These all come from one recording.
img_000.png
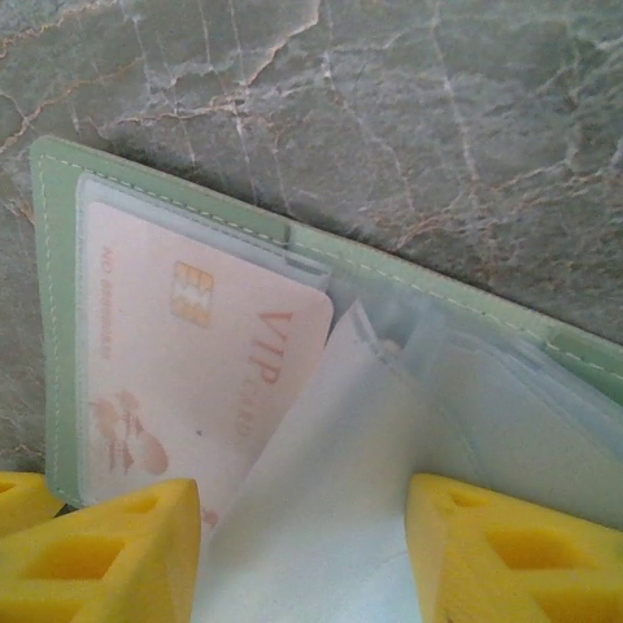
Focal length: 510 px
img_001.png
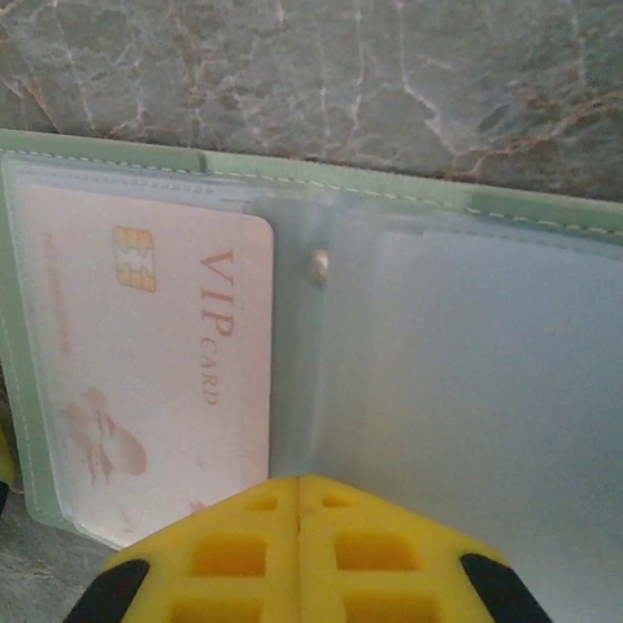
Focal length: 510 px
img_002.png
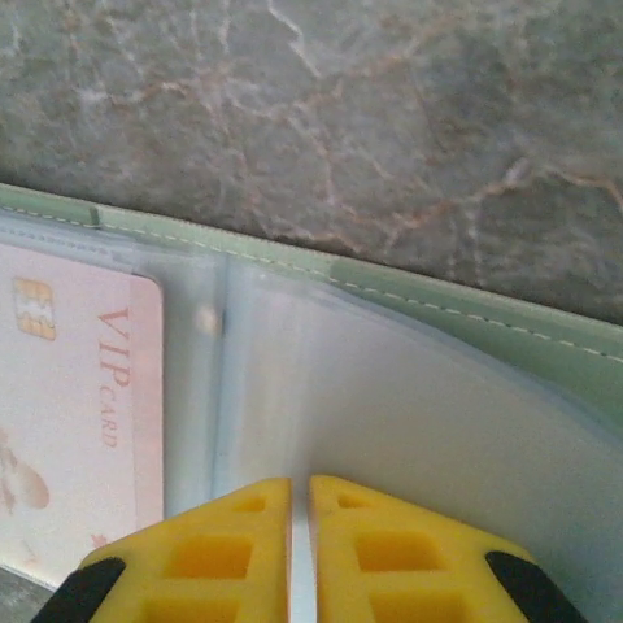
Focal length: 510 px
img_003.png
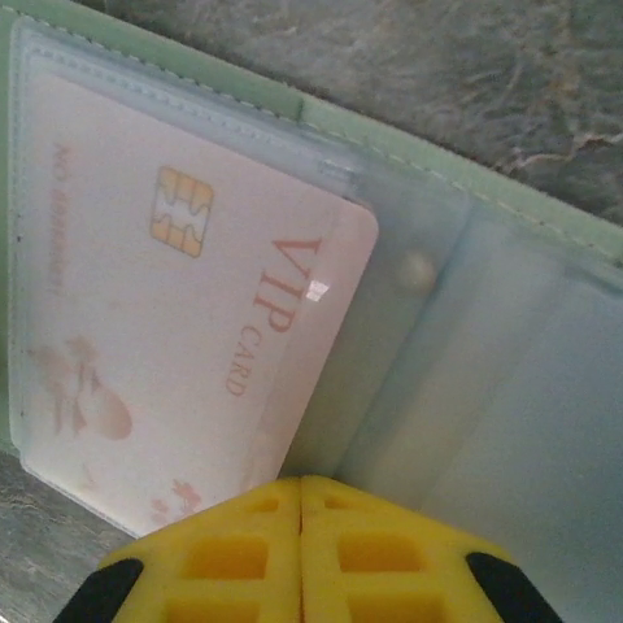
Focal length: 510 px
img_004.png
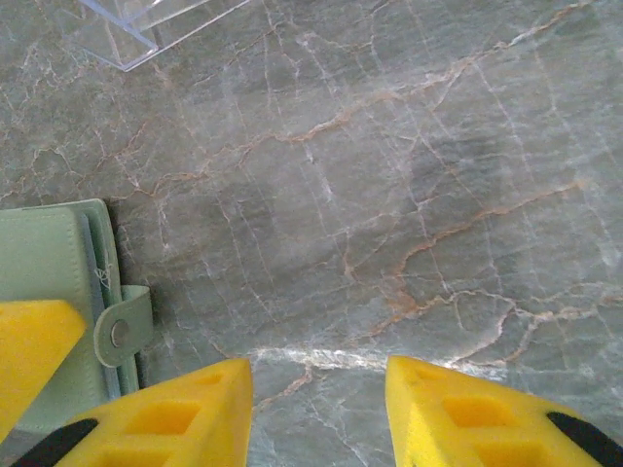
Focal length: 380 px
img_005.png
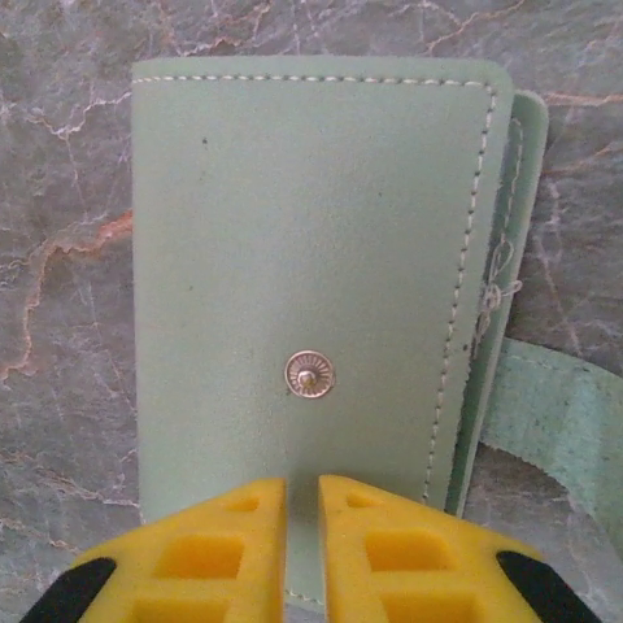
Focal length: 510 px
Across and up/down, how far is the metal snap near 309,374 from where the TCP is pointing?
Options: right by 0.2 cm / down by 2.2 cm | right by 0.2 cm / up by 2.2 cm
right by 0.2 cm / up by 2.2 cm
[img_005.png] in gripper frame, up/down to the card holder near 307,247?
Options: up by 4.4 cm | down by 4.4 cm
up by 4.4 cm
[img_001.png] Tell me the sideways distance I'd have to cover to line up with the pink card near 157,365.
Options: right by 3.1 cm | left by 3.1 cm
left by 3.1 cm
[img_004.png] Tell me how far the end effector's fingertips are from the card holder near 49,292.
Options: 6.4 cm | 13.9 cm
13.9 cm
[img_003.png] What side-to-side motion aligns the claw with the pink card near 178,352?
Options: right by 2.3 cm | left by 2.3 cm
left by 2.3 cm
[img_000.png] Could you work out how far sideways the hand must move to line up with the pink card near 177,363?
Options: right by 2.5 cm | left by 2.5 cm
left by 2.5 cm
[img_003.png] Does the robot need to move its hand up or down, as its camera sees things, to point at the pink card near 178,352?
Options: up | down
up
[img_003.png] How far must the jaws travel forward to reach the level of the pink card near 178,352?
1.2 cm
